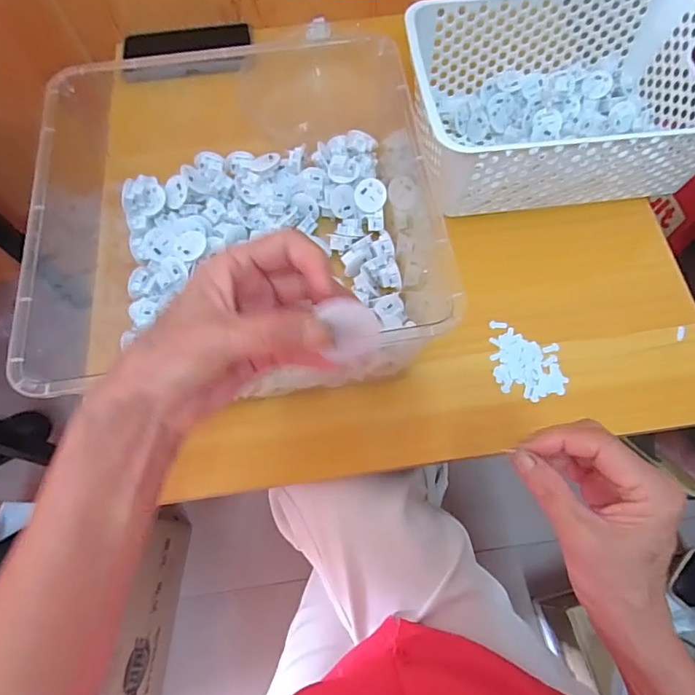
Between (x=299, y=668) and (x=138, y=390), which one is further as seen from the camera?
(x=299, y=668)

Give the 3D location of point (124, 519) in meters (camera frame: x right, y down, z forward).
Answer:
(-0.109, 0.084, 0.244)

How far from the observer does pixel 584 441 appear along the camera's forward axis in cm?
25.2

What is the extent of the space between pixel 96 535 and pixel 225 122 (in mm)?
492

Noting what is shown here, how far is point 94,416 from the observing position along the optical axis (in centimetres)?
23.0

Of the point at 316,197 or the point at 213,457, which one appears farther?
the point at 316,197

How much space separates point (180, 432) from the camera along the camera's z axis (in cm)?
25.1

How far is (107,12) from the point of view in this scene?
2.112 feet

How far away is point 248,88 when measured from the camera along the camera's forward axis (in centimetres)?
59.9

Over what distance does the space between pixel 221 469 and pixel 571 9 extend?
0.591 m

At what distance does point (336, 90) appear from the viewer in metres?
0.568

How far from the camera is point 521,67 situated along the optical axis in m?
0.561

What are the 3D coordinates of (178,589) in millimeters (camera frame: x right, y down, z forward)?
(-291, 418, 860)

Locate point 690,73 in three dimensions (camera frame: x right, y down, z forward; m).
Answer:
(0.365, -0.291, 0.497)

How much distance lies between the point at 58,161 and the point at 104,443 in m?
0.392

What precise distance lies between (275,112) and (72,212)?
25.0 centimetres

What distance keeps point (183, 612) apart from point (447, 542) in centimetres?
61.6

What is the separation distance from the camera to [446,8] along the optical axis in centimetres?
49.7

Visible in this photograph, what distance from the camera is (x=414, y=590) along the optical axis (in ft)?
1.348

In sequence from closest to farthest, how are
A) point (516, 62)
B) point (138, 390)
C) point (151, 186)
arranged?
point (138, 390)
point (151, 186)
point (516, 62)

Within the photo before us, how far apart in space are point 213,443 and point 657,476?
335mm

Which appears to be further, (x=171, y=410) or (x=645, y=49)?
(x=645, y=49)

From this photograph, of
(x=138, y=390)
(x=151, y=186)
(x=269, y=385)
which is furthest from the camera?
(x=151, y=186)
